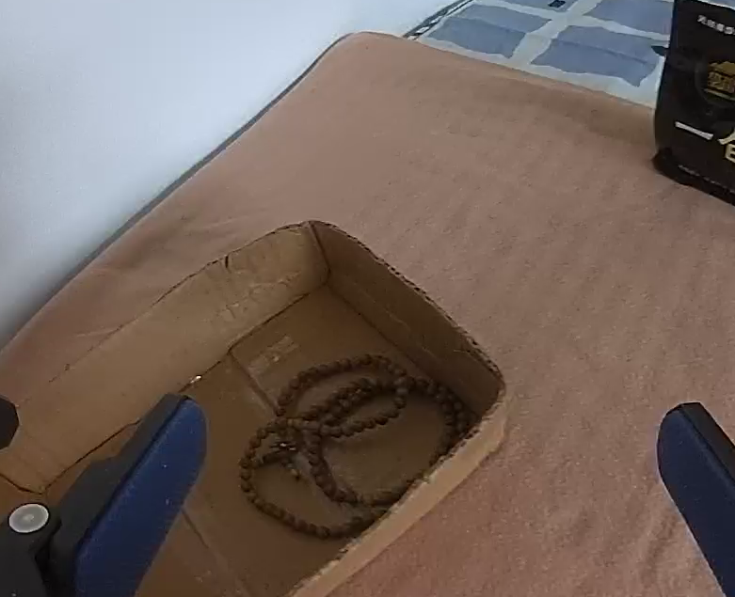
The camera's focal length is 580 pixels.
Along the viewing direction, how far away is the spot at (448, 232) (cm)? 40.6 centimeters
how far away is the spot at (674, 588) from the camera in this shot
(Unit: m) 0.233 meters
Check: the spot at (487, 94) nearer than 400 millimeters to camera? nope
